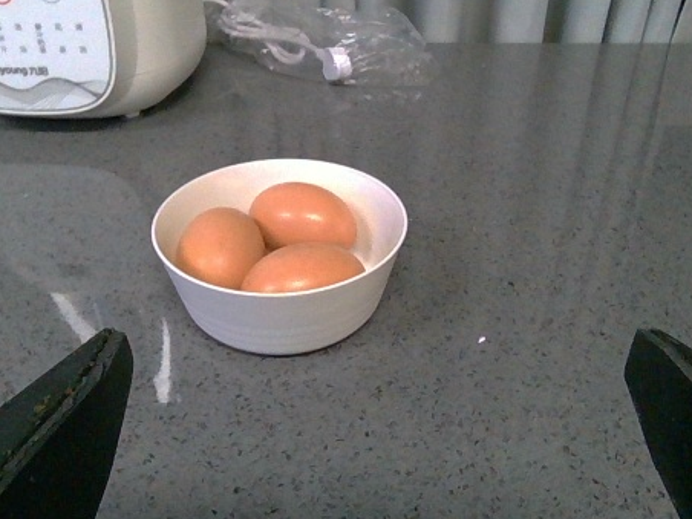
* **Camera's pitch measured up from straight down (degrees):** 55
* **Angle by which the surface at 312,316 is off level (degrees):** 75
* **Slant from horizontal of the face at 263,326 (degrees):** 73
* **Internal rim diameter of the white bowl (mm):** 112
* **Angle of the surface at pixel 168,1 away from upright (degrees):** 2
